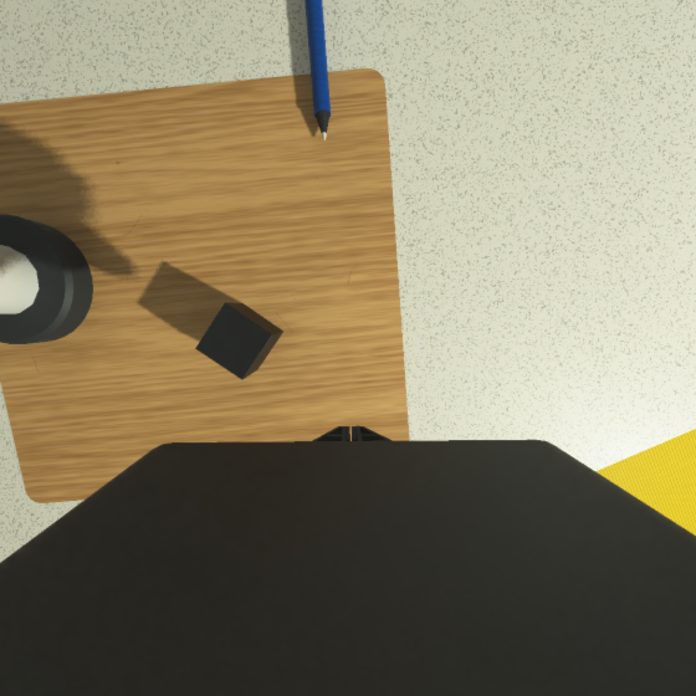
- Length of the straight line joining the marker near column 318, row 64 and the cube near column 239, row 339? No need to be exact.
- 19 cm
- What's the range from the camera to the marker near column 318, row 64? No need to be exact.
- 21 cm
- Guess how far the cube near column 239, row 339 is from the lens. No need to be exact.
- 20 cm
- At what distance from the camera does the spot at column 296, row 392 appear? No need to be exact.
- 24 cm
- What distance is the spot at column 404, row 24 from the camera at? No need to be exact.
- 21 cm
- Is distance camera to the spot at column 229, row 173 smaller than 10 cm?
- no
